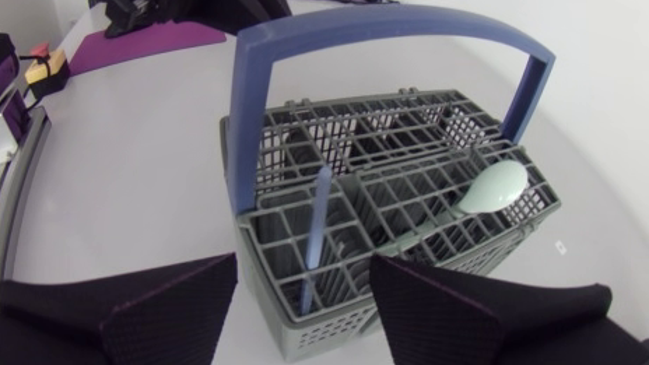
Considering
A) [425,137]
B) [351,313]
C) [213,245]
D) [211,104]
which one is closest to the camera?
[351,313]

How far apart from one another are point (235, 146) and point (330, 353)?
0.18m

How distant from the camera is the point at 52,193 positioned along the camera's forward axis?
10.81 inches

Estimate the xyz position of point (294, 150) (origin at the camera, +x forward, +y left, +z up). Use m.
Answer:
(0.198, 0.019, 0.020)

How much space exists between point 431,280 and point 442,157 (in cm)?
14.6

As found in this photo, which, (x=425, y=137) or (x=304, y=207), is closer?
(x=304, y=207)

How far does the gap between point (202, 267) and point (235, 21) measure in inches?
6.92

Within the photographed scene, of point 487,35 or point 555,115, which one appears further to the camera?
point 555,115

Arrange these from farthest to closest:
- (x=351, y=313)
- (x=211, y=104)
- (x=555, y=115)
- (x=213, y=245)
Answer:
(x=555, y=115)
(x=211, y=104)
(x=213, y=245)
(x=351, y=313)

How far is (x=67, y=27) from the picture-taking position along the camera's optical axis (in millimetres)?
1789

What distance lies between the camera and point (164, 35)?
1.852 feet

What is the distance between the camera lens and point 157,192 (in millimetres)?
301

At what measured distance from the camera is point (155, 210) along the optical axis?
0.940 ft

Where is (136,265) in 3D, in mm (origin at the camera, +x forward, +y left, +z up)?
(244, 168, -75)

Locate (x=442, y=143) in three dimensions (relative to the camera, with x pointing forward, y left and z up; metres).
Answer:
(0.217, -0.085, 0.028)

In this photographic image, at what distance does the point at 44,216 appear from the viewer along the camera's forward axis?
0.830ft

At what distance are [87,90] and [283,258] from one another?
50.8 cm

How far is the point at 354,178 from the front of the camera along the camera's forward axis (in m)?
0.18

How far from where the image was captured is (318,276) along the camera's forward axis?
5.45 inches

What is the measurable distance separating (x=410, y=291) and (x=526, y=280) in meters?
0.29

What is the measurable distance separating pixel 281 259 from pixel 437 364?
0.306 feet

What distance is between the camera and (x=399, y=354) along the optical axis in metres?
0.09
